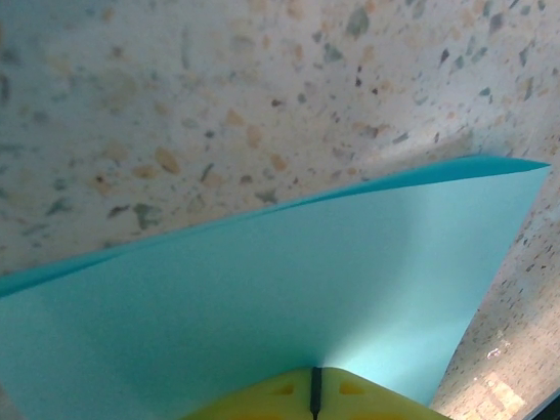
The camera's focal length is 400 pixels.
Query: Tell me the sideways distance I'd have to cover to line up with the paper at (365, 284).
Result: Right: 1.0 centimetres
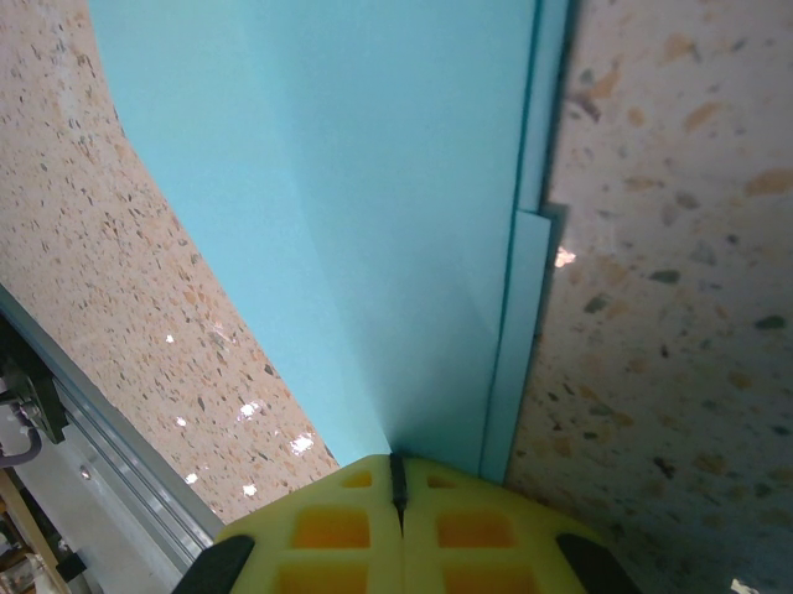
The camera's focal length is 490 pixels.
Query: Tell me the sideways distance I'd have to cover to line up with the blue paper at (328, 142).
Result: Left: 1.1 centimetres
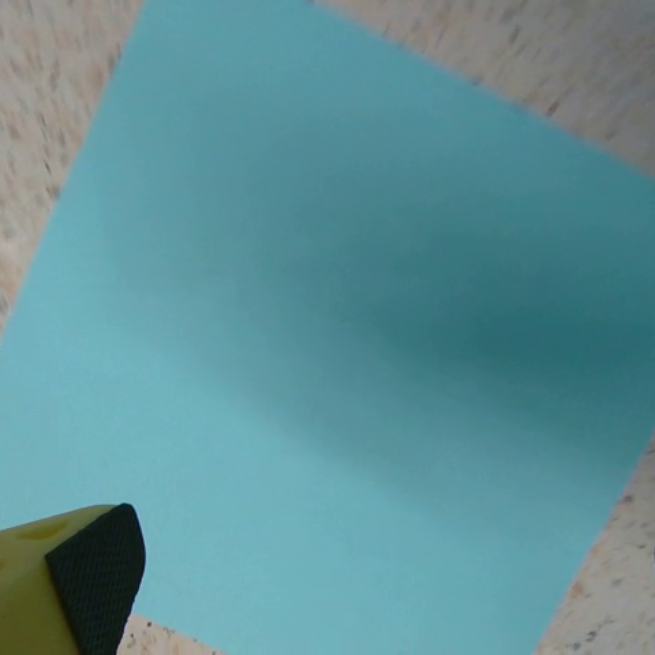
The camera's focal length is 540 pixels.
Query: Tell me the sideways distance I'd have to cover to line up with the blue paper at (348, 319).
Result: Left: 1.5 centimetres
